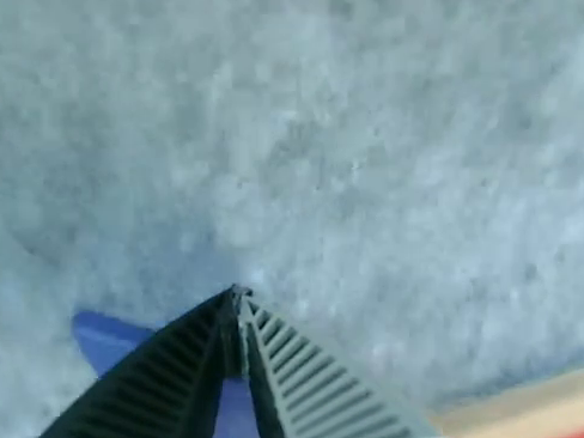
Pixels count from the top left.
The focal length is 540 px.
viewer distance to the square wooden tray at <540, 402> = 11.8 cm
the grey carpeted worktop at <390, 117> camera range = 10.2 cm
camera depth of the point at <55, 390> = 12.3 cm
